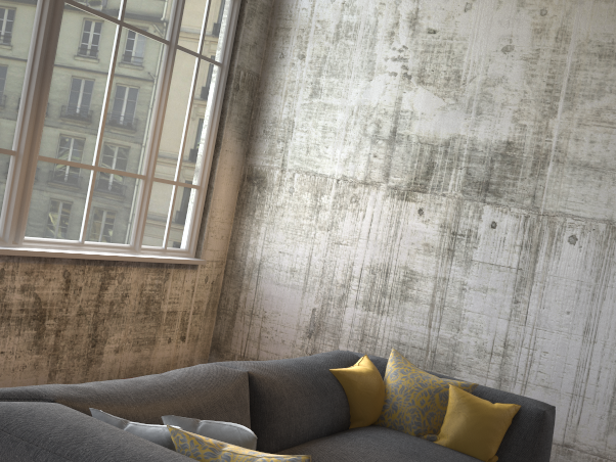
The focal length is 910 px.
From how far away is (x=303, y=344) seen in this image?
25.1ft

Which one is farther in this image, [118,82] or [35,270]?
[118,82]

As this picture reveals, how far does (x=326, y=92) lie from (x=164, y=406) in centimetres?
490

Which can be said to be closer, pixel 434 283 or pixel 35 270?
pixel 35 270

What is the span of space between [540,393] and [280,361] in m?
3.18

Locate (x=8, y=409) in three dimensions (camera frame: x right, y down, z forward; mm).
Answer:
(-874, 521, 2623)

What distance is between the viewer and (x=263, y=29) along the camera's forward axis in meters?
7.93

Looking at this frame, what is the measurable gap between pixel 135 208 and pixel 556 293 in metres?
3.22

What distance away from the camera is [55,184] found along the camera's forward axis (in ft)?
20.0

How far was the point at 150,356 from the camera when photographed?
7.29 meters

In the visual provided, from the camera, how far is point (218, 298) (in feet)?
26.4

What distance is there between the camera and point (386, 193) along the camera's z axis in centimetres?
741

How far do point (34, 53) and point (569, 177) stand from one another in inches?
153

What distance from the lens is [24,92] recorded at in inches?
224

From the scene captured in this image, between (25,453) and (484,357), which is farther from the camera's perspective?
(484,357)

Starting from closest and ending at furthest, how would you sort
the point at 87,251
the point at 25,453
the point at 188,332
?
the point at 25,453
the point at 87,251
the point at 188,332

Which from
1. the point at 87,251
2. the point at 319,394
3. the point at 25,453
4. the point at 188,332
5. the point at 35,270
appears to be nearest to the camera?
the point at 25,453

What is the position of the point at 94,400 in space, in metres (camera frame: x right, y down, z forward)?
(-0.70, 0.55, 2.95)

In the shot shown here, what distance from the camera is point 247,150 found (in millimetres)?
8021

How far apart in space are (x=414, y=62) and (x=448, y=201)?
1.17 metres

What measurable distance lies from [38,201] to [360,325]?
283 centimetres

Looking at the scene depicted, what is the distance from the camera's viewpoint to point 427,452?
13.2 ft

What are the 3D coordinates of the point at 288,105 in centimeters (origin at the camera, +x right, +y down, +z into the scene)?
(-17, -108, 786)
